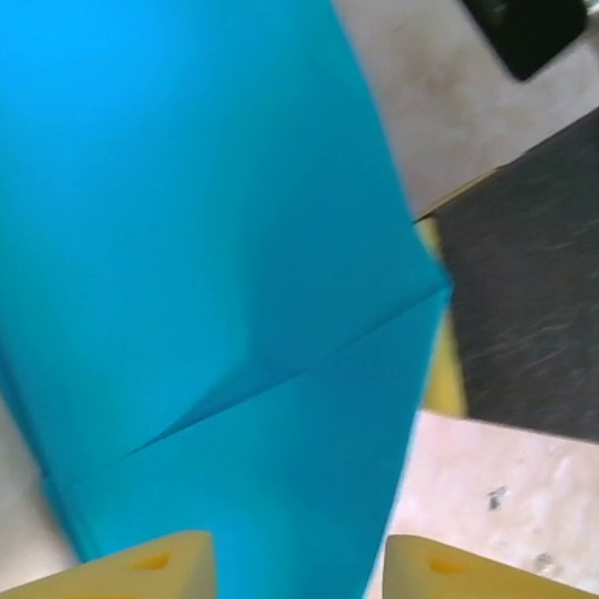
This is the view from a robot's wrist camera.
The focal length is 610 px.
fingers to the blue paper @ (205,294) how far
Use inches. About 2.8 in straight-line.
